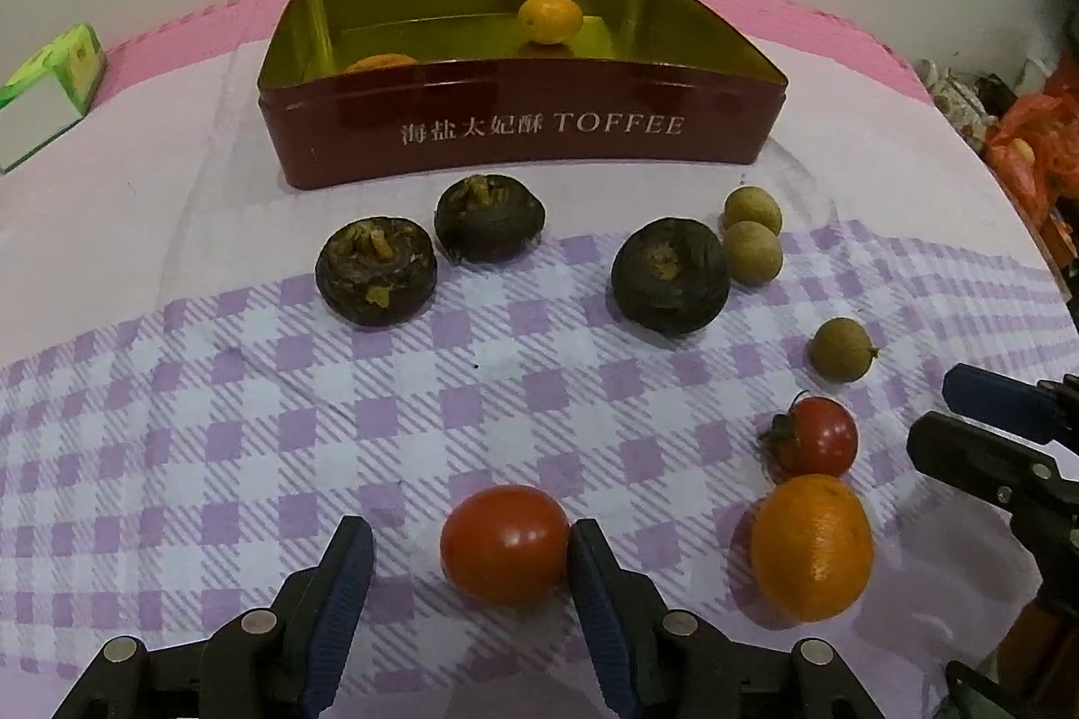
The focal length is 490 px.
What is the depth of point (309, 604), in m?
0.09
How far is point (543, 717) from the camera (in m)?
0.11
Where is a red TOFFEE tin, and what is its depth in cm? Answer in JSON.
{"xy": [529, 129], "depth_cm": 17.1}
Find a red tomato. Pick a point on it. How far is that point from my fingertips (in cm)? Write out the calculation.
Where the fingertips would meet: at (466, 527), depth ≈ 13.1 cm
Red tomato: at (505, 545), depth ≈ 10.3 cm
Ahead = object depth − fingertip depth = 10.3 − 13.1 = -2.8 cm
Right of the fingertips ≈ 0.9 cm
Down from the fingertips ≈ -0.3 cm
Distance = √(ahead² + right² + down²) = √((-2.8)² + 0.9² + (-0.3)²) = 3.0 cm
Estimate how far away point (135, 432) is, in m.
0.14
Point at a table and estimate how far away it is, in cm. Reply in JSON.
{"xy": [71, 421], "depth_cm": 14.2}
